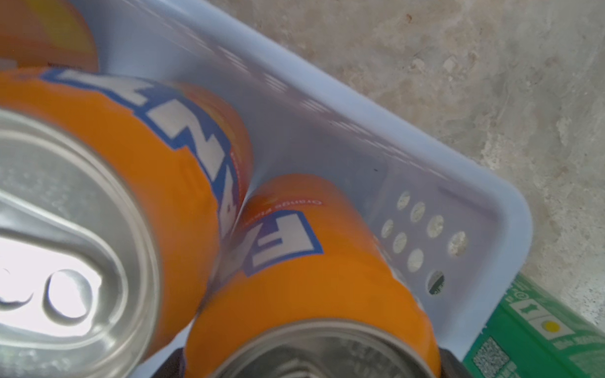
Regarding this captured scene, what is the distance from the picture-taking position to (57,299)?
6.1 cm

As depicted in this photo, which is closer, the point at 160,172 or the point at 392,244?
the point at 160,172

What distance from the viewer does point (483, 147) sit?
0.586 feet

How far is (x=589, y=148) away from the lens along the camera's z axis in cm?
18.2

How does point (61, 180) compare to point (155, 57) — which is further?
point (155, 57)

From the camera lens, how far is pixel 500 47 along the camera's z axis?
0.545 feet

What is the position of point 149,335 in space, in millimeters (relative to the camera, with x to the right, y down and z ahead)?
(-28, 25, 63)

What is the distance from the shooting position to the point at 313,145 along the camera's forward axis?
0.561 ft

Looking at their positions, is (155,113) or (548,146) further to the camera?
(548,146)

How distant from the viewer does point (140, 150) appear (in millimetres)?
62

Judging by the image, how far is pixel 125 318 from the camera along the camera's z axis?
62 millimetres

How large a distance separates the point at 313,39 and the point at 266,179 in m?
0.069

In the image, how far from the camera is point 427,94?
17.0 cm

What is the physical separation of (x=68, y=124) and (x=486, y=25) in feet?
0.599

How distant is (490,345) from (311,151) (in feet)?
0.369

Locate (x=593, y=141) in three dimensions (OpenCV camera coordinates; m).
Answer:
(0.162, -0.025, 0.181)

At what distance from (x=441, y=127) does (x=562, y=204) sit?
0.086 meters
